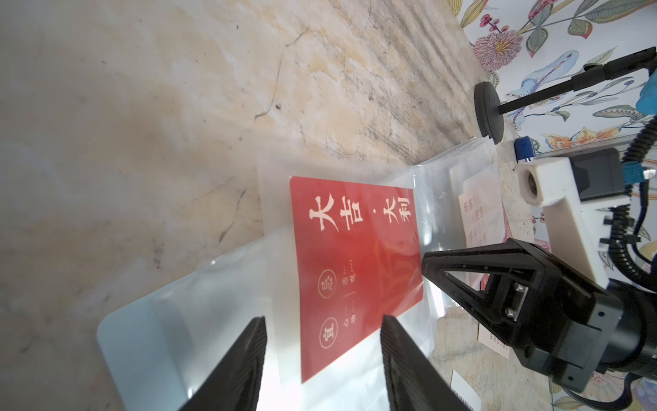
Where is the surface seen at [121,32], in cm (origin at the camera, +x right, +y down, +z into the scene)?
(-8.3, -6.4, 9.4)

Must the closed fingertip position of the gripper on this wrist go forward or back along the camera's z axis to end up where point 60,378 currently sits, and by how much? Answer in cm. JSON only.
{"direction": "back", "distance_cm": 2.1}

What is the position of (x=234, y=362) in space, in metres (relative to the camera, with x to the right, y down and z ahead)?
(-0.027, 0.046, 0.069)

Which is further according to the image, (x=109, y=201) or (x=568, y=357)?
(x=568, y=357)

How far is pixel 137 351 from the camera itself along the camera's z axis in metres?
0.087

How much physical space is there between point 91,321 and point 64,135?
6.1 cm

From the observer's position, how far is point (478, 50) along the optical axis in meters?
0.440

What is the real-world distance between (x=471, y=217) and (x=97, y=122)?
29.4 cm

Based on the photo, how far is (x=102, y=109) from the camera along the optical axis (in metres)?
0.087

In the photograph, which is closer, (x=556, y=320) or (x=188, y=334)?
(x=188, y=334)

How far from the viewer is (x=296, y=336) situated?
128mm

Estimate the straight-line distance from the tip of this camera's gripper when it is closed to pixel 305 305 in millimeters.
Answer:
37

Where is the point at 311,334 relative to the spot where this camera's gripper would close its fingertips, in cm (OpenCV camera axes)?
(-0.8, 2.1, 3.6)

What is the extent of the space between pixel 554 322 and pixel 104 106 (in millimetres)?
265

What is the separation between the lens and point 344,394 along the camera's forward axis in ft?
0.479

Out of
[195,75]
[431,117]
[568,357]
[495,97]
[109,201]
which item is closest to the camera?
[109,201]

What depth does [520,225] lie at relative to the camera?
0.543 metres

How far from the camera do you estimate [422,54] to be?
0.932 ft

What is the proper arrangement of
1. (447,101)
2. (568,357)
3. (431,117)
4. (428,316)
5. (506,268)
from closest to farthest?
(568,357) < (506,268) < (428,316) < (431,117) < (447,101)

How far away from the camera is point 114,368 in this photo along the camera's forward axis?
0.271 ft

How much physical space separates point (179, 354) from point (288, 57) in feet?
0.525

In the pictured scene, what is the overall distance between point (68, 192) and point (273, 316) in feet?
0.315

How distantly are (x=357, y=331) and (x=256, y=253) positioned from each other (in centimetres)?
8.4

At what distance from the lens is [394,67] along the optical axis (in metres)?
0.236

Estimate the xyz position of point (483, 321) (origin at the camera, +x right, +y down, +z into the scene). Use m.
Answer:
(0.124, 0.089, 0.181)

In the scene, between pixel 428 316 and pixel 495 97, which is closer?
pixel 428 316

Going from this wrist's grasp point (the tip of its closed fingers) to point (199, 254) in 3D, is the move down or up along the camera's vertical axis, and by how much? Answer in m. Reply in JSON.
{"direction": "up", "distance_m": 0.028}
